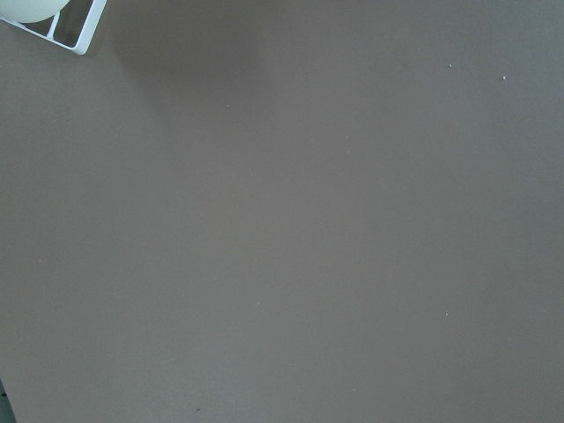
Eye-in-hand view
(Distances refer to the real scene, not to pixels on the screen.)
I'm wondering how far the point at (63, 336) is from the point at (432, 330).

31.2 centimetres

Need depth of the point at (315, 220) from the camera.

33.2 centimetres

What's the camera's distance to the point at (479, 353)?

33.0 centimetres

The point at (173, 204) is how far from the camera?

33.9 centimetres

